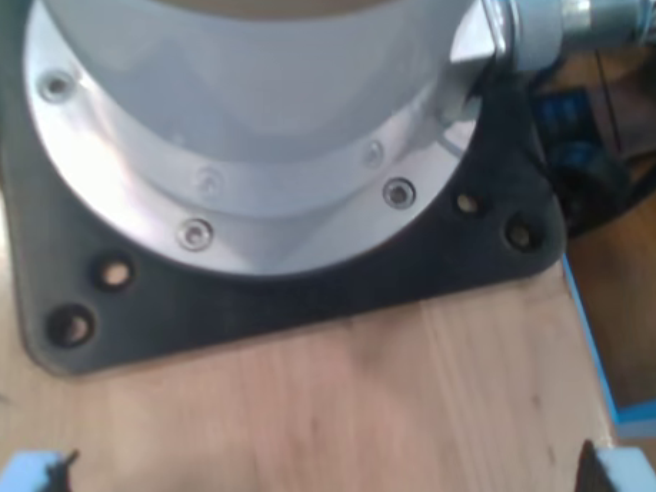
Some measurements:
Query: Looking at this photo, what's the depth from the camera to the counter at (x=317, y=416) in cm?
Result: About 23.0 centimetres.
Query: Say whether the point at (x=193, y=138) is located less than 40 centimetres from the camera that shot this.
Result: Yep.
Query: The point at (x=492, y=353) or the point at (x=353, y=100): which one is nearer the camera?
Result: The point at (x=353, y=100).
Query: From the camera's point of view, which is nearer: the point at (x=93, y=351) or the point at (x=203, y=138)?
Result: The point at (x=203, y=138).
